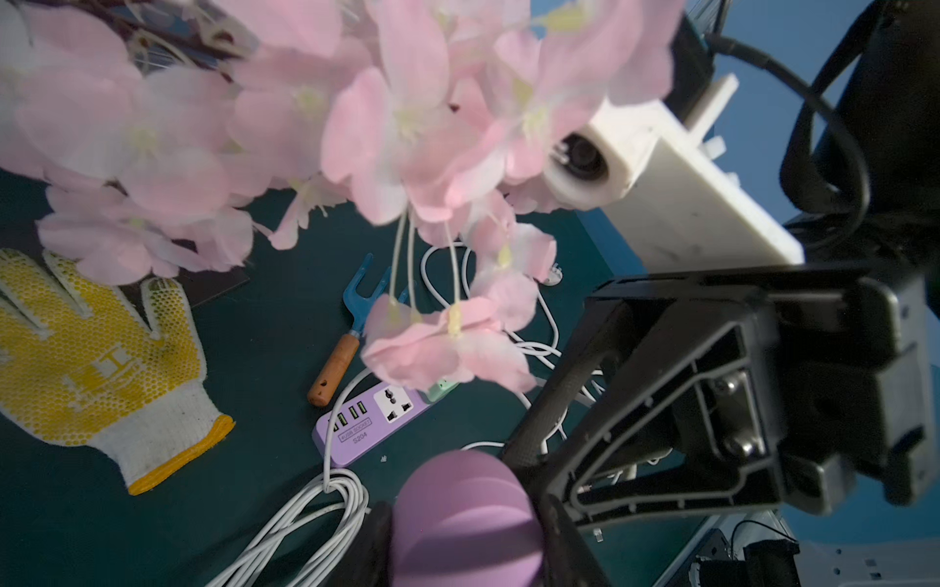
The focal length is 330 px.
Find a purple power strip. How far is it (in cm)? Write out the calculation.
Location: (387, 406)
Opposite edges: (355, 397), (384, 439)
Apparent size = sqrt((384 - 355)**2 + (439 - 397)**2) = 51 px
Actual size ~ 4.8 cm
Depth = focal length * actual size / apparent size = 330 * 4.8 / 51 = 31.1 cm
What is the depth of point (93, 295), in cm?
27.9
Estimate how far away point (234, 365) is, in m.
0.319
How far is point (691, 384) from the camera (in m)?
0.108
